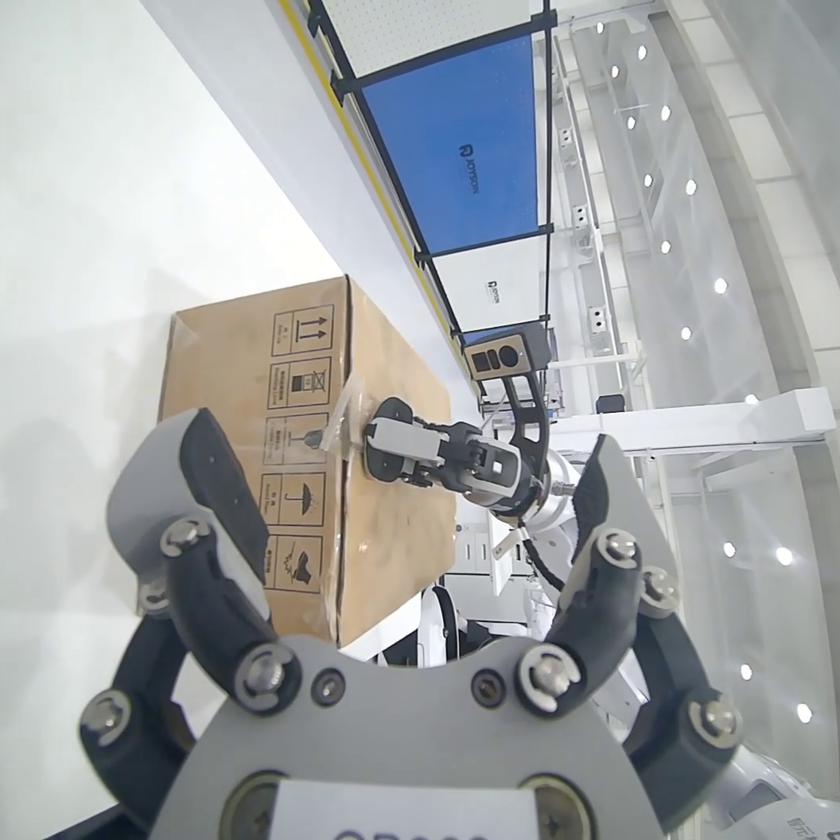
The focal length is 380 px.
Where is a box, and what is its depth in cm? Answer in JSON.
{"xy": [355, 543], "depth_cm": 24.3}
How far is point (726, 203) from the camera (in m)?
4.542
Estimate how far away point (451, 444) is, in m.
0.253
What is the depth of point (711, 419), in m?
4.615
